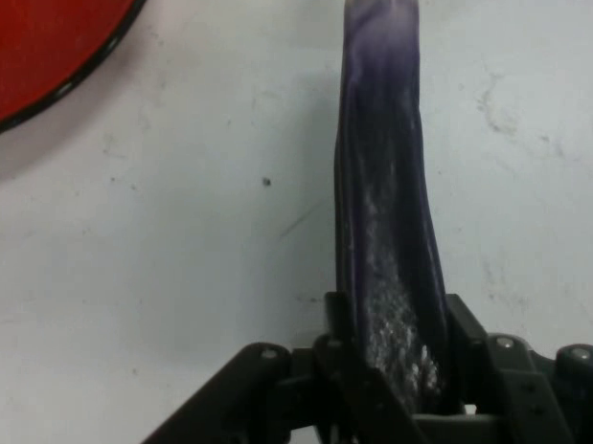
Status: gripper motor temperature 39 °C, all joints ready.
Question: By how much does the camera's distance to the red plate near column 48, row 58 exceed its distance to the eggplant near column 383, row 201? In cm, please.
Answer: 11 cm

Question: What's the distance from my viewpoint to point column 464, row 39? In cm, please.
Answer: 29 cm

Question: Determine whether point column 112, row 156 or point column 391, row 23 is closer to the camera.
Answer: Point column 391, row 23

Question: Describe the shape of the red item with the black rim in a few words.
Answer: round with a curved edge

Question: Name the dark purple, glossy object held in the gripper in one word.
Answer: eggplant

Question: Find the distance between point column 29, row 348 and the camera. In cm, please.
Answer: 27 cm

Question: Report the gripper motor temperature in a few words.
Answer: 39 °C

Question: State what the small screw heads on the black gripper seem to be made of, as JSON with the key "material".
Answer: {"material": "metal"}

